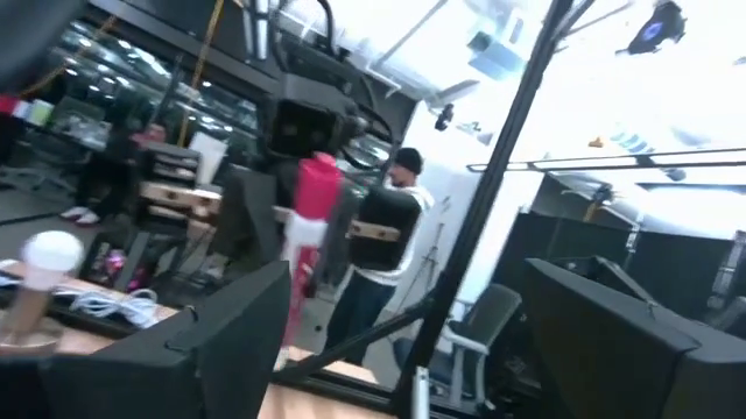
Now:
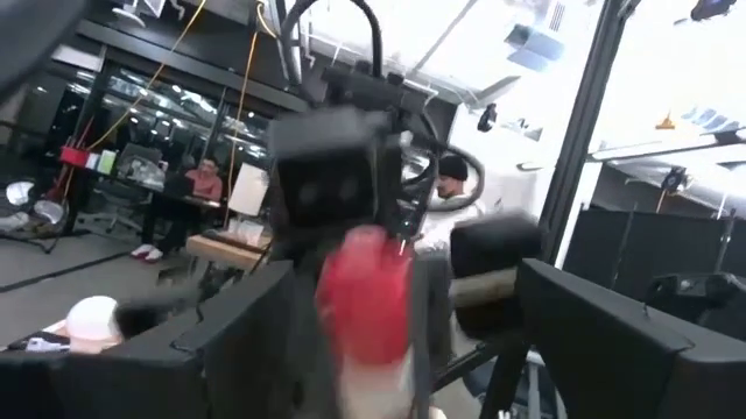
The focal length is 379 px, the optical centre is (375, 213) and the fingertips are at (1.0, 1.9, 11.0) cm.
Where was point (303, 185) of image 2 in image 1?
[285, 124]
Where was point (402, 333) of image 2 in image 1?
[329, 210]
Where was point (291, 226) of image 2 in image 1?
[270, 148]
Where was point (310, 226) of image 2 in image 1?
[282, 152]
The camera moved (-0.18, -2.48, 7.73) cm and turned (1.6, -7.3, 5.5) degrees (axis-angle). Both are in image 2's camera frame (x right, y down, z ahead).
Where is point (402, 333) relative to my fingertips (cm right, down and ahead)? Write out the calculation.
Same point in image 1: (329, 210)
Lens distortion: small
With the camera's turn undone = (329, 210) rotated by (-1.6, 7.3, -5.5) degrees = (378, 223)
Disparity in y = 223 - 333 = -110 px
Pixels from centre = 223 - 213 = 10 px
Depth = (focal length × move down - pixels from centre × move ahead) / disparity = (379 × (-2.48) - 10 × 7.73) / (-110) = (-939.92 - 77.3) / (-110) = -1017.22 / (-110) = 9.2 cm
Right of the camera = (x - centre x) × depth / focal length = (402 - 375) × 9.2 / 379 = 0.7 cm
Down from the camera = (y - centre y) × depth / focal length = (333 - 213) × 9.2 / 379 = 2.9 cm
From the fingertips = (right, down, depth) - fingertips = (0.7, 2.9, 9.2) - (1.0, 1.9, 11.0) = (-0.3, 1.0, -1.8) cm
Would the fingertips close on that exact spot? yes
